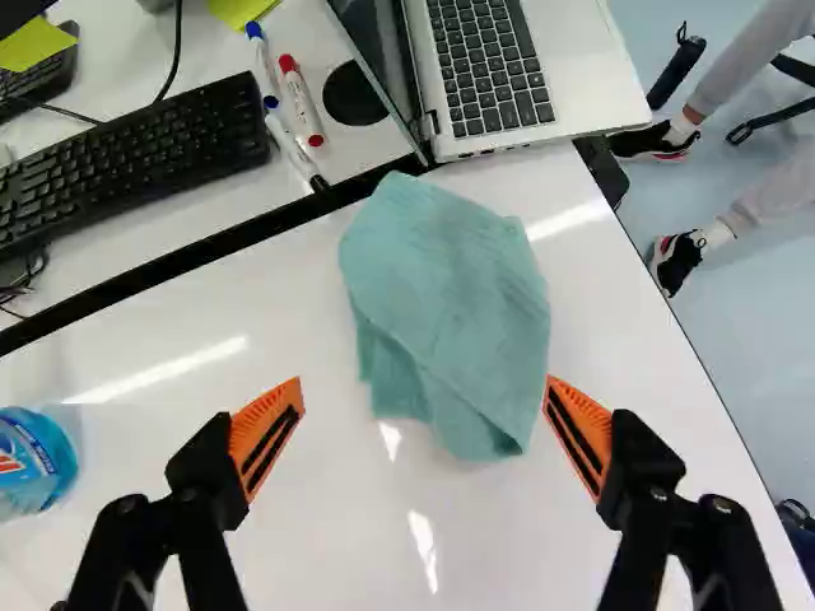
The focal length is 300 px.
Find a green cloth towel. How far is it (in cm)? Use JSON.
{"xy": [446, 283], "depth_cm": 25.5}
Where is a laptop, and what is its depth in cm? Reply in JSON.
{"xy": [476, 77], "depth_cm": 32.0}
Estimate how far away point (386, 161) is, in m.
0.327
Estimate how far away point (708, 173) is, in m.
1.111
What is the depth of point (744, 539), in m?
0.087
